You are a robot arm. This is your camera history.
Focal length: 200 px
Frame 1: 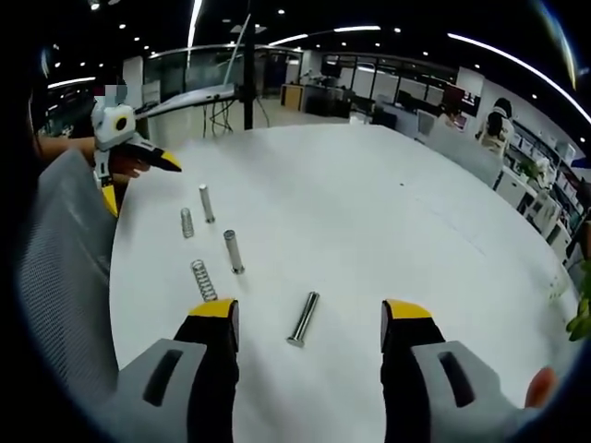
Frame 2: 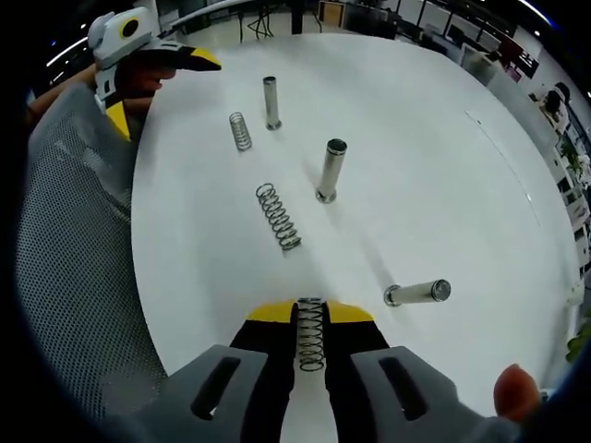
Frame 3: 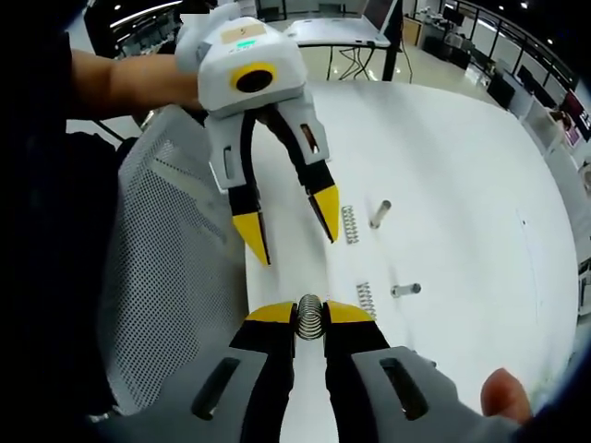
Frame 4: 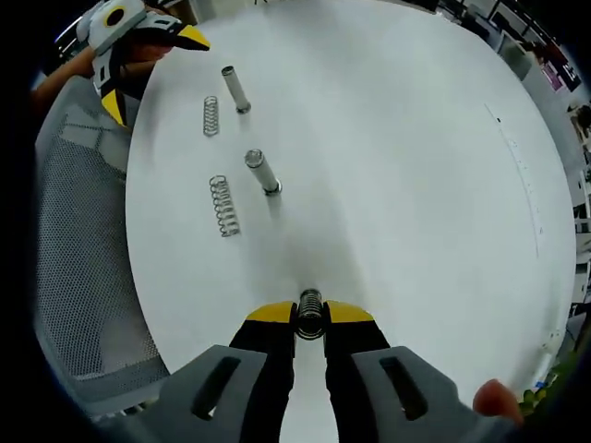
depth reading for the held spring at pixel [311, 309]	11 cm.
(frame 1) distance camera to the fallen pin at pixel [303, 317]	17 cm.
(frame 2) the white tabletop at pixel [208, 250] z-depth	14 cm.
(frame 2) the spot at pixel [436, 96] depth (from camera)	26 cm.
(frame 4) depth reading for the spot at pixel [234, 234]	15 cm.
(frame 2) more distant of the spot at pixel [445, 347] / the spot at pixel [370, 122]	The spot at pixel [370, 122].
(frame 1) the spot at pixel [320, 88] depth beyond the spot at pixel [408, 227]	386 cm.
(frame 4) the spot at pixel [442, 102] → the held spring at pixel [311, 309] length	28 cm.
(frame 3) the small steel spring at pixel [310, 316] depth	11 cm.
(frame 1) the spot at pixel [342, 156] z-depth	51 cm.
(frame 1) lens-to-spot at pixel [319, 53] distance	422 cm.
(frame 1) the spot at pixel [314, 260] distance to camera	23 cm.
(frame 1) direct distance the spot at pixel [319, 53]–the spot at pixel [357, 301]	636 cm.
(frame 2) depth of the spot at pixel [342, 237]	14 cm.
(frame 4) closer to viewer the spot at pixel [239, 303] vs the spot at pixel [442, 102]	The spot at pixel [239, 303].
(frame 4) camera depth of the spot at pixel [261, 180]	13 cm.
